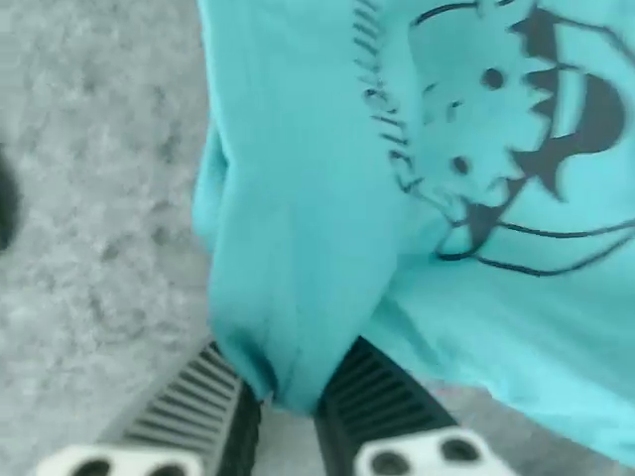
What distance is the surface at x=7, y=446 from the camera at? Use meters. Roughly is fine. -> 0.24
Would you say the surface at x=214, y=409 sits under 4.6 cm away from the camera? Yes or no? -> no
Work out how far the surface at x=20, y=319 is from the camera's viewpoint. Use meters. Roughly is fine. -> 0.22
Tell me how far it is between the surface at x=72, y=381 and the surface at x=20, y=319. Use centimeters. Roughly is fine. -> 4
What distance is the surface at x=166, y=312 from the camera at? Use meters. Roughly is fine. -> 0.22
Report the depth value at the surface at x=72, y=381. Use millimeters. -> 228
